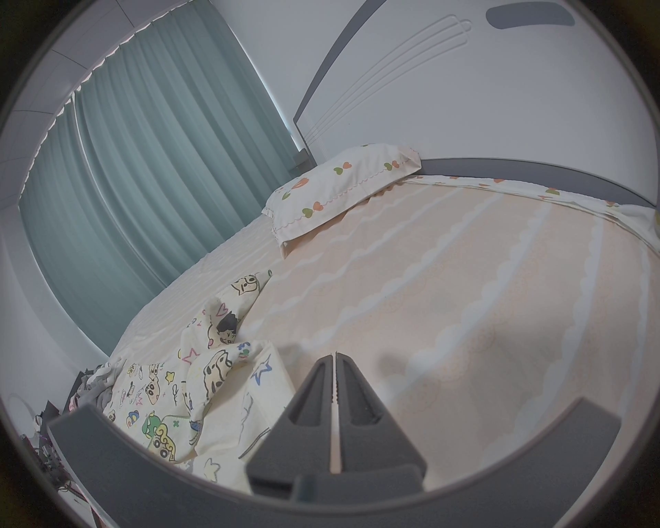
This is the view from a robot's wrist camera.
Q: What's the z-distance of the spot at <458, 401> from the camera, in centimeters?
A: about 7.3 cm
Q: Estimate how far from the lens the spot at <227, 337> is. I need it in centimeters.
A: about 20.3 cm
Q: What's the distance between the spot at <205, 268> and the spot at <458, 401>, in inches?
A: about 35.2 in
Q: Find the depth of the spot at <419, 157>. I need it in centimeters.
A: about 37.4 cm
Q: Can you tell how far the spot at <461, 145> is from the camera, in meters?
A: about 0.267 m
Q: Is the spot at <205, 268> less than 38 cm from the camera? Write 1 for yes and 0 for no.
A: 0
